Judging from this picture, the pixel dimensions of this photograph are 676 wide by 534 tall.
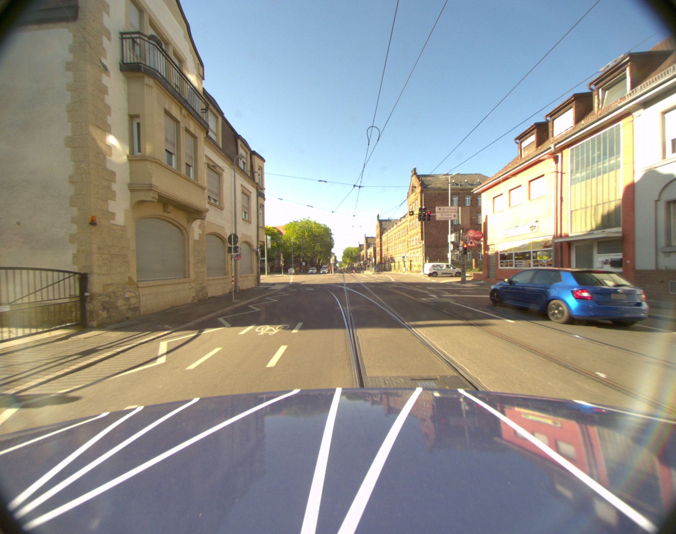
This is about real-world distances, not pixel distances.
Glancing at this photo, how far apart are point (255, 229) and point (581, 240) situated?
19.7 meters

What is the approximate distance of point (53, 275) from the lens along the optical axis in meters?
6.33

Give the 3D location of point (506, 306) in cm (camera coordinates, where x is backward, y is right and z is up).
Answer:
(-785, 554, -122)

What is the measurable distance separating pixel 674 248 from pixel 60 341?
733 inches

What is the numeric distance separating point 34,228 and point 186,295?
4698 mm

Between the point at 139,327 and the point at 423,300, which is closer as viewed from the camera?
the point at 139,327

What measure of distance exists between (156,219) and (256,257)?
10517 millimetres

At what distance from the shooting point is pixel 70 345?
17.9 ft

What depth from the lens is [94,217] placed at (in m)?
6.44

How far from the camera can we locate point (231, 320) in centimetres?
799

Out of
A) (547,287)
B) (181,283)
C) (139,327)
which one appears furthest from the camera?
(181,283)

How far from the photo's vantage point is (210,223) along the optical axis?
41.5ft

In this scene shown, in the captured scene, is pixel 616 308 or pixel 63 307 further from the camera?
pixel 63 307

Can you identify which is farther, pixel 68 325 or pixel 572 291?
pixel 68 325

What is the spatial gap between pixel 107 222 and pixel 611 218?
18.5m

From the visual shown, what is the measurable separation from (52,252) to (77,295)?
56.6 inches

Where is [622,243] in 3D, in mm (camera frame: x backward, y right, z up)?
(-9619, 11489, 1041)

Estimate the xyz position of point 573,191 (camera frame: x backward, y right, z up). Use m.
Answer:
(-11.65, 11.51, 3.81)

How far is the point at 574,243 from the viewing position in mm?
11729

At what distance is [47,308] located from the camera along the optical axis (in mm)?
6348

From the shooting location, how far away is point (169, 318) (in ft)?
26.7

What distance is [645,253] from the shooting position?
8.93 meters

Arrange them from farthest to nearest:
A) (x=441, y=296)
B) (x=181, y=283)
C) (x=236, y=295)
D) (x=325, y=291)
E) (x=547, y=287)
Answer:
1. (x=325, y=291)
2. (x=236, y=295)
3. (x=441, y=296)
4. (x=181, y=283)
5. (x=547, y=287)
